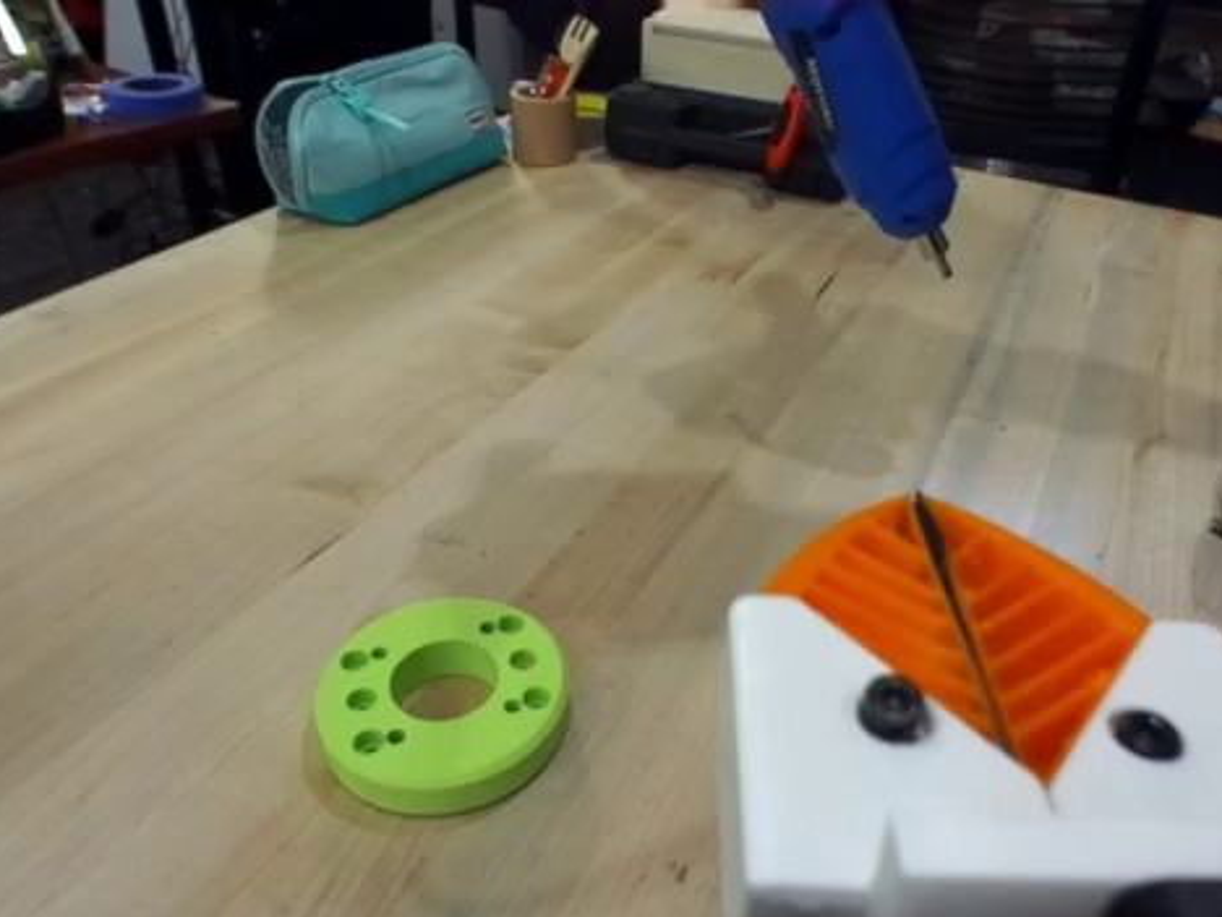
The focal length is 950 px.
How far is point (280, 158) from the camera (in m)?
0.683
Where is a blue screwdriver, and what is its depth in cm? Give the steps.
Pixel: (836, 37)
Opposite edges: (827, 151), (927, 105)
Size in the image = sqrt((927 - 827)**2 + (151 - 105)**2) = 110 px
Physical size ~ 4.3 cm
Depth = focal length * physical size / size in the image = 950 * 4.3 / 110 = 37.1 cm
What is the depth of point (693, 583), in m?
0.419
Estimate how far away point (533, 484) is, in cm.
47.0
